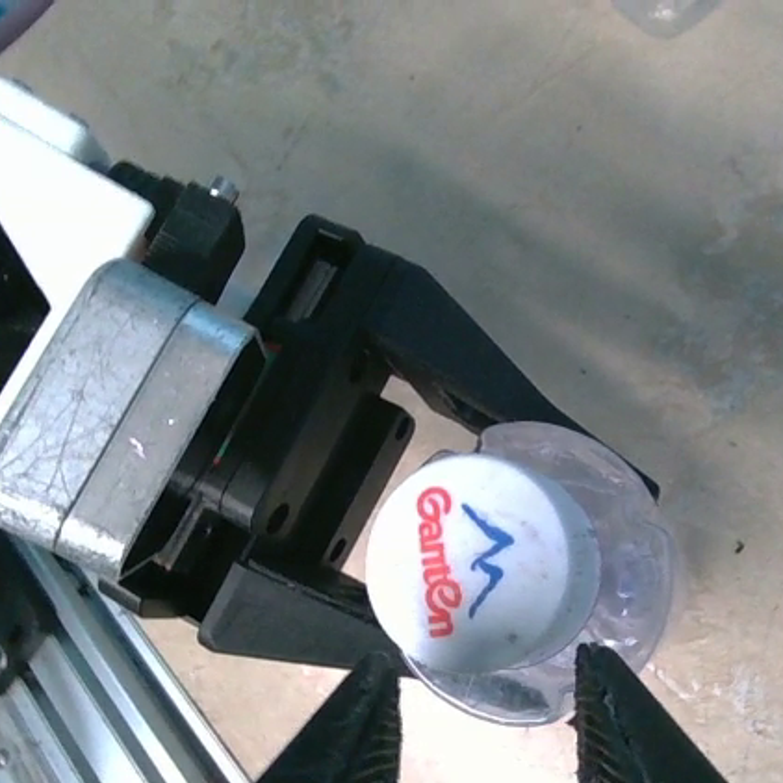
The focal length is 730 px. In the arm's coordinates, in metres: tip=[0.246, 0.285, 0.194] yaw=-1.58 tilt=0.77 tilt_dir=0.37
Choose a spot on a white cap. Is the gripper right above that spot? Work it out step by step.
White cap: at (483, 557)
Where the gripper would land: (661, 633)
Gap right in the picture ≈ -0.002 m
Gap up in the picture ≈ 0.017 m
Picture right, in the arm's axes = (cos(yaw), sin(yaw)) = (cos(-1.58), sin(-1.58)) = (-0.009, -1.000)
Picture up, in the arm's axes = (-sin(yaw), cos(yaw)) = (1.000, -0.009)
Move = gap right × picture right + gap up × picture up = -0.002 × (-0.009, -1.000) + 0.017 × (1.000, -0.009) = (0.017, 0.002) m
New position = tip + move = (0.246, 0.285) + (0.017, 0.002) = (0.263, 0.287) m
Length of the move = √(0.017² + 0.002²) = 0.017 m
Lined up (within 0.02 m)? 0.017 < 0.02, so yes
